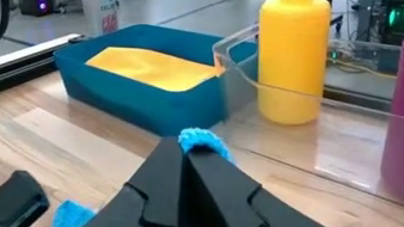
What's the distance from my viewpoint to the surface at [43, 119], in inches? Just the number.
19.4
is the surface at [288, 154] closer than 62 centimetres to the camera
yep
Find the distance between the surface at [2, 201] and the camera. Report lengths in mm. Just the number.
213
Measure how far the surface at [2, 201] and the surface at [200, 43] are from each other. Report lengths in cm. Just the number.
43.0
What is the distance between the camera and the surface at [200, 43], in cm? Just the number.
59.7
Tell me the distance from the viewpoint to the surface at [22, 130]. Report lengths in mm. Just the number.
468
